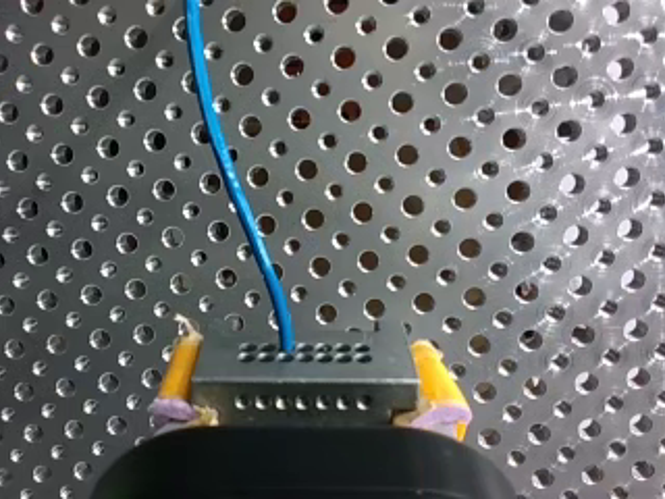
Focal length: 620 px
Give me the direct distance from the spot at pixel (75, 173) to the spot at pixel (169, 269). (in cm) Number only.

5.5

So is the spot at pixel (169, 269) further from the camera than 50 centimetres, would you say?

Nope

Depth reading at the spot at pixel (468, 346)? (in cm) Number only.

25.4

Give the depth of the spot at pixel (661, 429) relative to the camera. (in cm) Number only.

25.1

